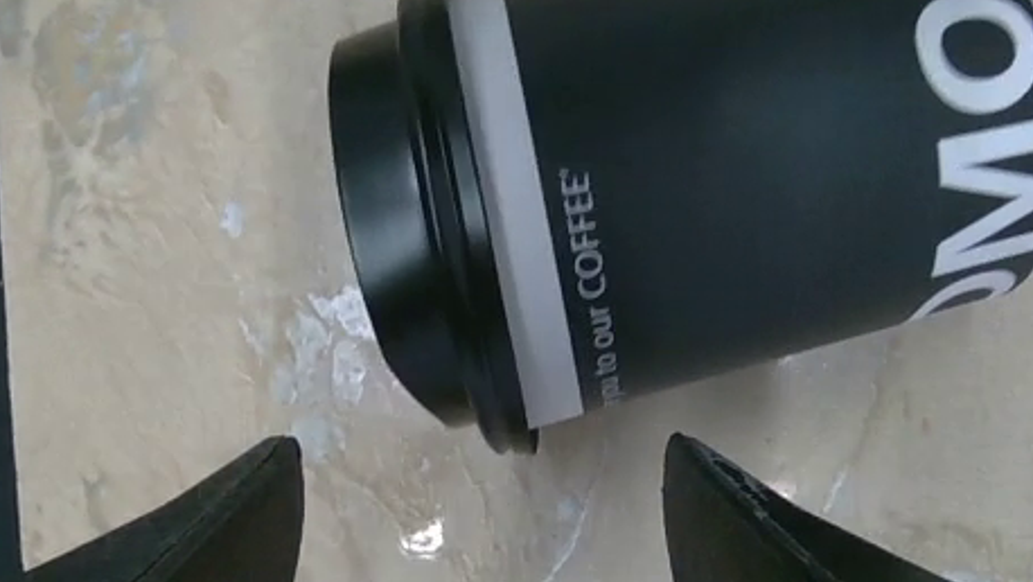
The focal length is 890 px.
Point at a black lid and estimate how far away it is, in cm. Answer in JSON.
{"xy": [413, 210], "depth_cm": 13.9}
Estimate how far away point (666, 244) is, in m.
0.14
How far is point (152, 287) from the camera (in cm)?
24.1
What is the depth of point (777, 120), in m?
0.14
